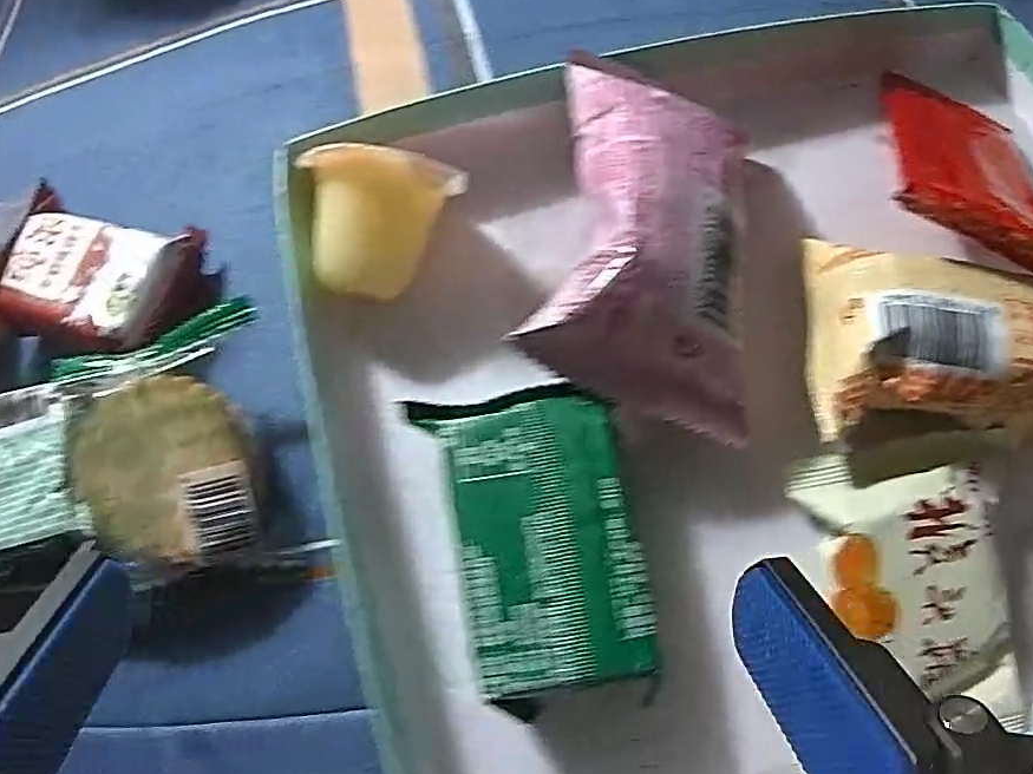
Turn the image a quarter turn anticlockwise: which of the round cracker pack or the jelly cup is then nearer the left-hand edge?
the jelly cup

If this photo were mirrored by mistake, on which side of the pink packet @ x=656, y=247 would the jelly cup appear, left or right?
right

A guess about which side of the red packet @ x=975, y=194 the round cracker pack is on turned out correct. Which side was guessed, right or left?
left

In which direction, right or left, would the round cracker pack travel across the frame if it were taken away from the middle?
left

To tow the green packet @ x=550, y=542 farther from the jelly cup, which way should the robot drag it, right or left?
right

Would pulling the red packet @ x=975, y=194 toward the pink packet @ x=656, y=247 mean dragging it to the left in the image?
yes

